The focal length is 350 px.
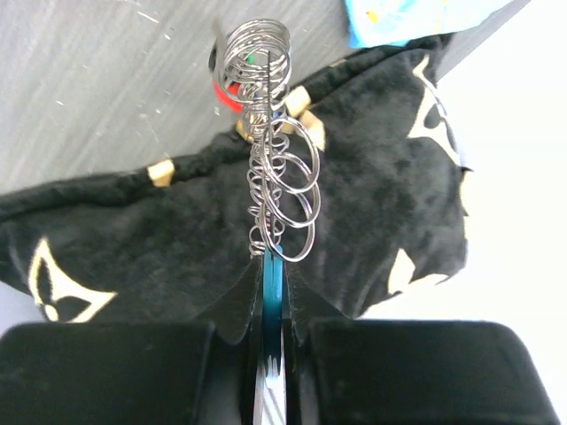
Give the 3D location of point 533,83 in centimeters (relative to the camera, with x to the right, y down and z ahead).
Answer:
(39.3, -20.5, 53.1)

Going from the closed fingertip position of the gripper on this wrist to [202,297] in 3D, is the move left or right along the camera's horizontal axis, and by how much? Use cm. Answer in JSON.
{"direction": "left", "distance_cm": 8.5}

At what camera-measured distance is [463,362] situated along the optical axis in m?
0.032

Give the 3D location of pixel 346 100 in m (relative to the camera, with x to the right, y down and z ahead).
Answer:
(0.086, -0.147, 0.440)

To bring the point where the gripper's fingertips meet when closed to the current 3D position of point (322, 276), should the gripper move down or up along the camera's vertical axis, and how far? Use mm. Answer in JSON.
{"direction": "down", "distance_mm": 53}

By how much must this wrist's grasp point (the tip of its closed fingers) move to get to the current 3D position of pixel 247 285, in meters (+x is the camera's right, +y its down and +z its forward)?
(-0.007, 0.002, -0.047)

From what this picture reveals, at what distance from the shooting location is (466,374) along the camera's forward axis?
0.101 feet

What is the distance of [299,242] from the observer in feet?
1.313

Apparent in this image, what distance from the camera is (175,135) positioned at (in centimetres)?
43.7

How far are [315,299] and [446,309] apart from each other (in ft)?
1.838

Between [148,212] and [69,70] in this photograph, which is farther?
[148,212]

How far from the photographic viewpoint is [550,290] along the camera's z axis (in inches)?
19.38

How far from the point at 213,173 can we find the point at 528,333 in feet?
1.662

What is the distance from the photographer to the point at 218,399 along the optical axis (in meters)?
0.046

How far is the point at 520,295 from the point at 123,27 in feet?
2.003

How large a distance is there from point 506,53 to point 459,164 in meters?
0.242

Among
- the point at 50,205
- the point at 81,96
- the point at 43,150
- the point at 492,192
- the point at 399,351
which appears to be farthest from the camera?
the point at 492,192

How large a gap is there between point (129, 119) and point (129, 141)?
34mm

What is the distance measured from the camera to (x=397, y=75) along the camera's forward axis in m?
0.437

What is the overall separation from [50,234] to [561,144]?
0.698 m

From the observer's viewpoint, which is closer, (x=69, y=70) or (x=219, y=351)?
(x=219, y=351)

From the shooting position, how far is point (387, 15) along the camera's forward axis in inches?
14.84

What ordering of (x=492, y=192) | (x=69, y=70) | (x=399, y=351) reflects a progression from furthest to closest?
(x=492, y=192)
(x=69, y=70)
(x=399, y=351)

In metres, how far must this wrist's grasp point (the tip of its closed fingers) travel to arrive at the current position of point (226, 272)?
0.258

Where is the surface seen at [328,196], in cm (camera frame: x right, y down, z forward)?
(5.7, -2.4, 40.5)

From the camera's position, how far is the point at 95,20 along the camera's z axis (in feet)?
0.978

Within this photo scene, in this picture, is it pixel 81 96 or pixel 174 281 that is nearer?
pixel 81 96
